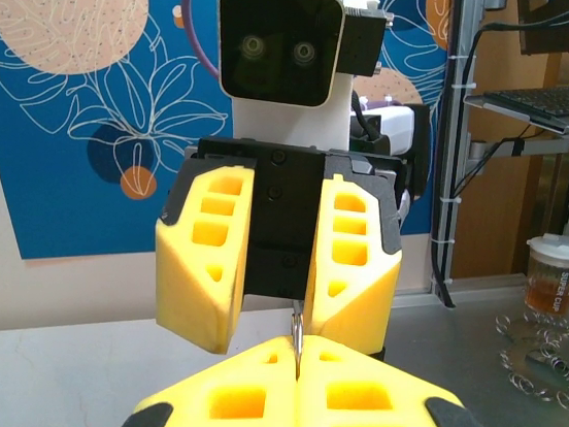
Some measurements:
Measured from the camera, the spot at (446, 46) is 0.677 metres away.
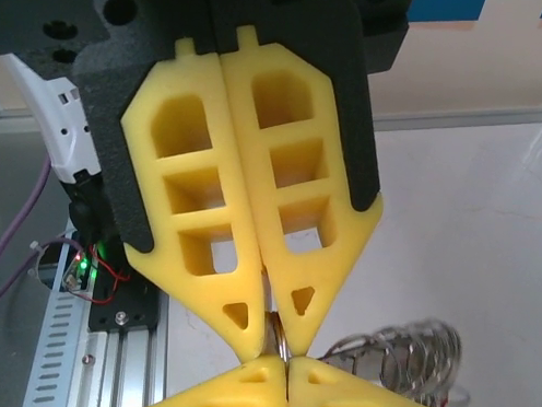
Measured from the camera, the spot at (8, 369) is 0.414 metres away.
